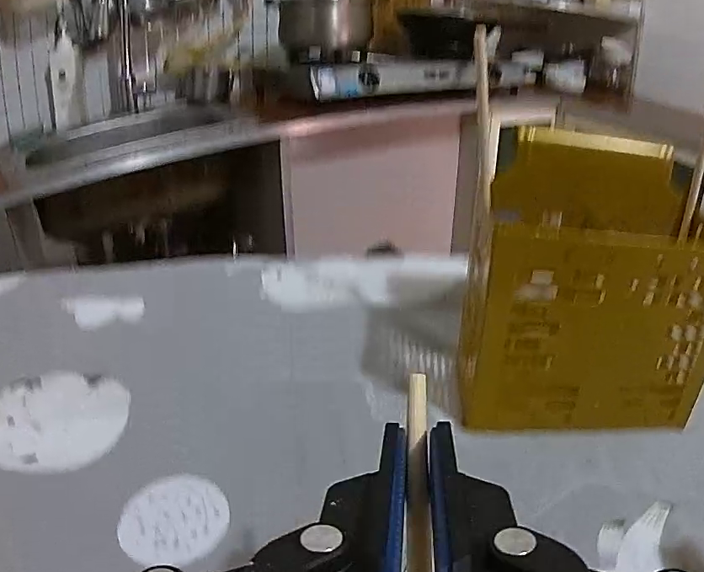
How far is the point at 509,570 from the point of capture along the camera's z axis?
0.06 metres

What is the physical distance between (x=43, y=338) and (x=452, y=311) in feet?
1.09

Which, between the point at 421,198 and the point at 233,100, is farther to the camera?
the point at 421,198

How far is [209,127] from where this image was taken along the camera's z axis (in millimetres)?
1005

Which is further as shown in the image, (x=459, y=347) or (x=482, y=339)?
(x=459, y=347)

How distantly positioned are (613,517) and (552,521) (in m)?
0.04

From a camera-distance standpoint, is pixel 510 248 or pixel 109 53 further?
pixel 109 53

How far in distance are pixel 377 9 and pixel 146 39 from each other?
2.506ft

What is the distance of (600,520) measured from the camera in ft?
0.75

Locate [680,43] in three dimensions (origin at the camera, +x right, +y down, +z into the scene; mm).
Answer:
(1162, -915, 1472)

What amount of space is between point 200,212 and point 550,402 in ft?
3.05

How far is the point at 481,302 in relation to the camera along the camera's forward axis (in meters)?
0.27

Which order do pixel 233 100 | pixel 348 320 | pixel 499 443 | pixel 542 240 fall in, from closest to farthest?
pixel 542 240, pixel 499 443, pixel 348 320, pixel 233 100

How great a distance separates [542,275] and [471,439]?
10.8cm

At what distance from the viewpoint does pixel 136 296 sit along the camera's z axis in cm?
42.3

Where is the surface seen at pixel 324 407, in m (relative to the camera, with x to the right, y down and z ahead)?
(-0.017, 0.074, 0.313)

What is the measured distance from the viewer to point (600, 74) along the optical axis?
1679 millimetres

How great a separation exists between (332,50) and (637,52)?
1260mm

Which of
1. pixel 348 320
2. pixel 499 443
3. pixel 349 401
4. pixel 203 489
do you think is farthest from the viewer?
pixel 348 320

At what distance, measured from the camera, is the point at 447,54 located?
4.469 ft

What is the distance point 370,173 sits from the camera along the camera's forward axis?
1.23 m

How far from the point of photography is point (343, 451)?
0.28 metres

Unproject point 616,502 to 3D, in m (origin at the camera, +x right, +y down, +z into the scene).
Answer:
(0.140, 0.116, 0.236)
